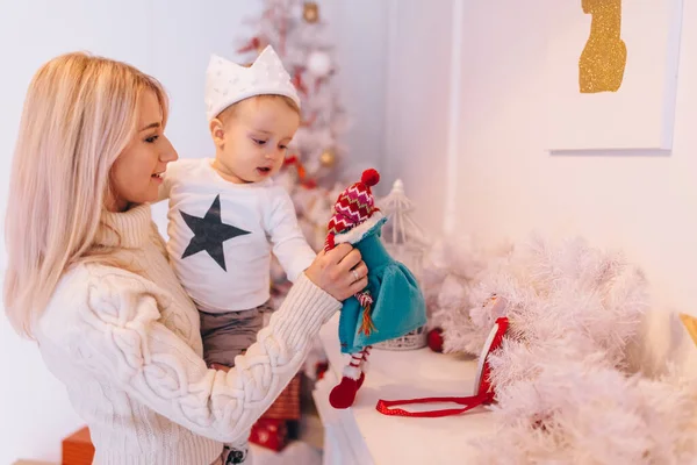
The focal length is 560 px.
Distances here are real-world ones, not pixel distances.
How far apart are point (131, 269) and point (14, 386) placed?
1.50 meters

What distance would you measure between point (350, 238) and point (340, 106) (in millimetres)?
1313

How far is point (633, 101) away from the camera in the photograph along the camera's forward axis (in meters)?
1.02

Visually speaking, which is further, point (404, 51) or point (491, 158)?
point (404, 51)

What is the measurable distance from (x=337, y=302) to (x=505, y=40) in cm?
94

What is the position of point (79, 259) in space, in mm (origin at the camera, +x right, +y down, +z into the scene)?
(-490, 50, 1018)

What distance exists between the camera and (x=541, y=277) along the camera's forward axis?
1.11 metres

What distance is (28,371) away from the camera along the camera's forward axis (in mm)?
2186

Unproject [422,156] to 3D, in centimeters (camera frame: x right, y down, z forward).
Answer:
(29, -30, 222)

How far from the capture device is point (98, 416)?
3.49ft

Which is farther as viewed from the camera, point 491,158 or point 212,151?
point 212,151

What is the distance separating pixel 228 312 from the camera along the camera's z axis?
1327mm

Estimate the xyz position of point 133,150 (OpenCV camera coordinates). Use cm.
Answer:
(-42, -16, 109)

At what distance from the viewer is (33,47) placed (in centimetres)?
210

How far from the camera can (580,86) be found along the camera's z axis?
3.86ft

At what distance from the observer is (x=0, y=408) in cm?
216

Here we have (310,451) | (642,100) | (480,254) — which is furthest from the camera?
(310,451)

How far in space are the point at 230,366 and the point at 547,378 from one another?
75cm

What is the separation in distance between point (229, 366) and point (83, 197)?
52 cm

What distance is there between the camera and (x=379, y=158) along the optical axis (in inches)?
105

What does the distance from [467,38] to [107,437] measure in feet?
5.05

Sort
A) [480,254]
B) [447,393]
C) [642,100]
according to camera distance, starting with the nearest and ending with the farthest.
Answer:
[642,100] < [447,393] < [480,254]
